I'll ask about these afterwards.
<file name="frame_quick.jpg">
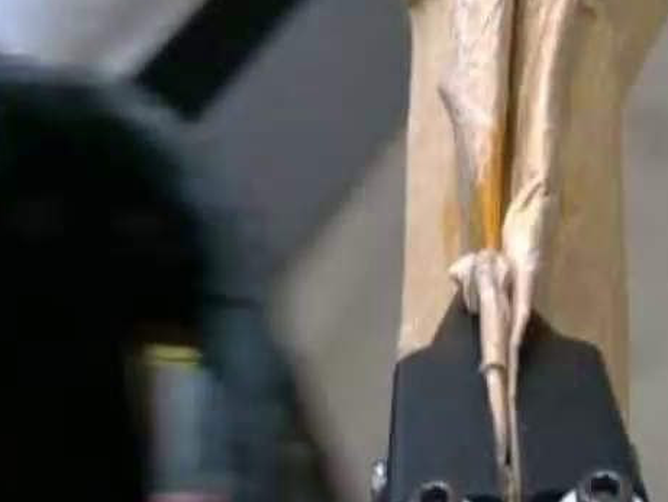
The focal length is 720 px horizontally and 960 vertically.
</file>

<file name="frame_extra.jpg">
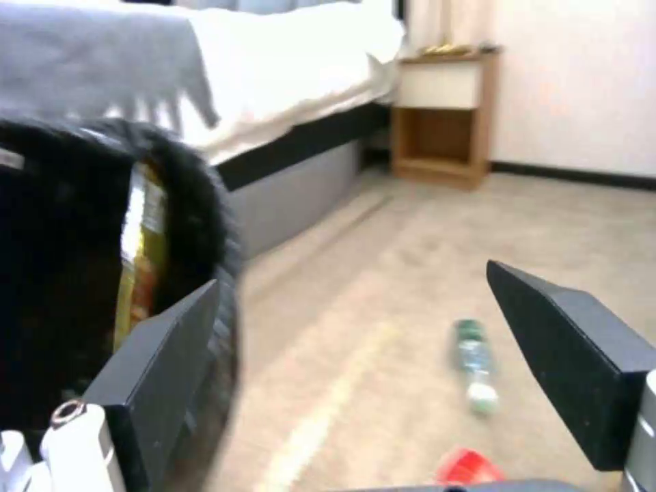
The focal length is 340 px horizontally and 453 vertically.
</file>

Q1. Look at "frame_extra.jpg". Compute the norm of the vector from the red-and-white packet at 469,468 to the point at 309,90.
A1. ~36.4 inches

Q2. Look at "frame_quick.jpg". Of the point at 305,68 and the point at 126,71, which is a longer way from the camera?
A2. the point at 305,68

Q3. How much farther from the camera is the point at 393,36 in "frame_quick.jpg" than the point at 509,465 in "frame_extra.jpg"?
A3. 20.2 inches

